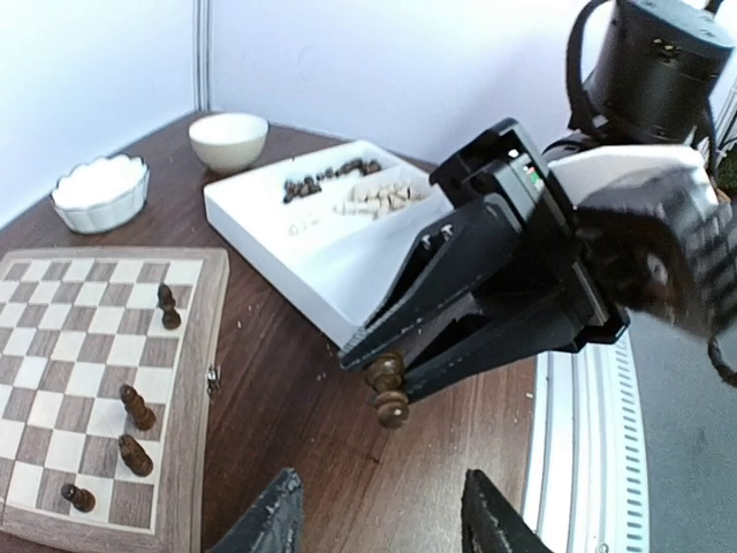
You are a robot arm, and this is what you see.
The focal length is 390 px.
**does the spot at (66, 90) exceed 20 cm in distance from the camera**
Yes.

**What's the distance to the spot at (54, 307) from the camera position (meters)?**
About 0.273 m.

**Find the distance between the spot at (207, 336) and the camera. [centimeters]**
About 29.0 cm.

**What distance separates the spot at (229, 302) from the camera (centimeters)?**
About 35.0 cm.

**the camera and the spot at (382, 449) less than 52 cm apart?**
Yes.

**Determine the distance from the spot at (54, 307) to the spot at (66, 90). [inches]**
About 15.9 in.

